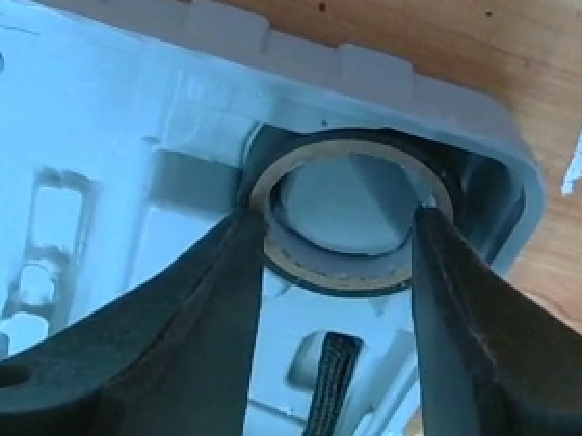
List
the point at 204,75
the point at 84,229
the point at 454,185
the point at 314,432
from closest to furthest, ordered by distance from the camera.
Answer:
the point at 204,75 → the point at 454,185 → the point at 84,229 → the point at 314,432

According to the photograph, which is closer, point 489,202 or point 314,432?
point 489,202

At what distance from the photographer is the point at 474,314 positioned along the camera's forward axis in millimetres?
94

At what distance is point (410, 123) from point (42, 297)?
0.316 ft

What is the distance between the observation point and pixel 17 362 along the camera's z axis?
3.28 inches

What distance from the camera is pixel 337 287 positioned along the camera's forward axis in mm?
163

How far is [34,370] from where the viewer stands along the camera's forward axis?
0.080 m

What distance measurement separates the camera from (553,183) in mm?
161

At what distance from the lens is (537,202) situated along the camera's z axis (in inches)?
5.30

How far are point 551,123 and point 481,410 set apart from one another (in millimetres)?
97

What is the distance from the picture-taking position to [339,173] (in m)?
0.147

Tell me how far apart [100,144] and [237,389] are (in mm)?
57

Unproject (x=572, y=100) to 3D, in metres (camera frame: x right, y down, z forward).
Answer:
(0.053, -0.022, 0.147)

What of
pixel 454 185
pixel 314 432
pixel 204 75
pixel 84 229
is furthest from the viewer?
pixel 314 432

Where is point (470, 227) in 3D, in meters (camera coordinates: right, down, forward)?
(0.034, 0.002, 0.153)

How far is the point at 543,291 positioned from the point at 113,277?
96mm

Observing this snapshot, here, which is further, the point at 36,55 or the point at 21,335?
the point at 21,335

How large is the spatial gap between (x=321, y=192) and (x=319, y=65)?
1.19 inches

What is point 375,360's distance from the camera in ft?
0.622

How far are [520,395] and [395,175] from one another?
0.085 meters

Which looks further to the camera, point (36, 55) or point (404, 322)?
point (404, 322)

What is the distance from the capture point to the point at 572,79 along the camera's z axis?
144mm

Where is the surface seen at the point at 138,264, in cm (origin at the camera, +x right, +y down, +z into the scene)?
(-2.9, 0.9, 16.4)
